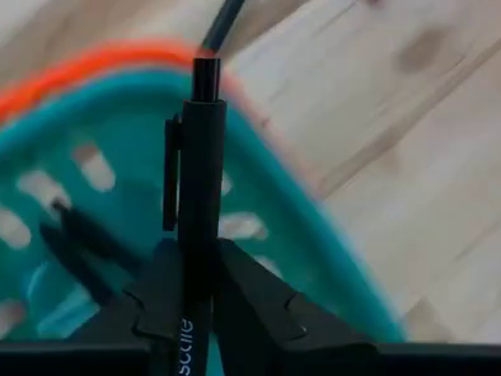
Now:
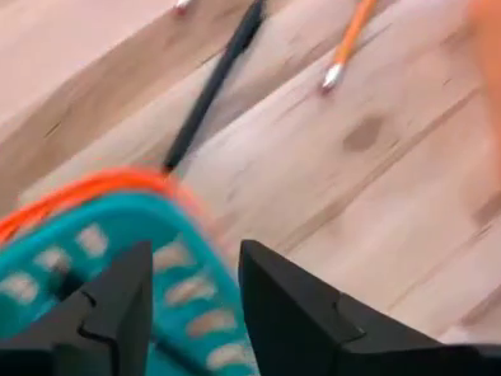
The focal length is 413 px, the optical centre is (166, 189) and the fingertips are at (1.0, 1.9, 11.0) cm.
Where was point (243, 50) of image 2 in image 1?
out of view
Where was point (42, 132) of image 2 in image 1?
[36, 46]
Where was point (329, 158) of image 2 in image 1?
[382, 76]
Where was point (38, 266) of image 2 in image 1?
[27, 195]
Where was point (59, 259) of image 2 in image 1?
[58, 195]
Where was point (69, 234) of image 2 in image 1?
[59, 138]
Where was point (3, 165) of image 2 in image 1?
out of view
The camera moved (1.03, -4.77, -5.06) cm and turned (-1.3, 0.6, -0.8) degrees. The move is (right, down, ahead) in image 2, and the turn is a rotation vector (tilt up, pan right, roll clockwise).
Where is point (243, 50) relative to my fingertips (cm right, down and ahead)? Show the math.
Match in image 1: out of view, so can't triangulate
Depth ≈ 28.6 cm
Right of the camera = (x − centre x) × depth ÷ focal length = (243 − 166) × 28.6 ÷ 413 = 5.3 cm
Down from the camera = (y − centre y) × depth ÷ focal length = (50 − 189) × 28.6 ÷ 413 = -9.6 cm
From the fingertips = (right, down, depth) − fingertips = (5.3, -9.6, 28.6) − (1.0, 1.9, 11.0) = (4.3, -11.5, 17.6) cm
Is that point where the fingertips would close? no
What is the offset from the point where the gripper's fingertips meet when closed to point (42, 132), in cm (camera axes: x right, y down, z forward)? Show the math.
Match in image 1: (36, 46)
Lens distortion: small
Without the rotation = (36, 46) rotated by (1.3, -0.6, 0.8) degrees = (32, 33)
Disparity in y = 33 − 132 = -99 px
Pixels from centre = 33 − 189 = -156 px
Depth = (focal length × move down − pixels from centre × move ahead) ÷ disparity = (413 × (-4.77) − (-156) × (-5.06)) ÷ (-99) = (-1970.01 − 789.36) ÷ (-99) = -2759.37 ÷ (-99) = 27.9 cm
Right of the camera = (x − centre x) × depth ÷ focal length = (42 − 166) × 27.9 ÷ 413 = -8.4 cm
Down from the camera = (y − centre y) × depth ÷ focal length = (132 − 189) × 27.9 ÷ 413 = -3.9 cm
From the fingertips = (right, down, depth) − fingertips = (-8.4, -3.9, 27.9) − (1.0, 1.9, 11.0) = (-9.4, -5.8, 16.9) cm
Is that point where the fingertips would close? no
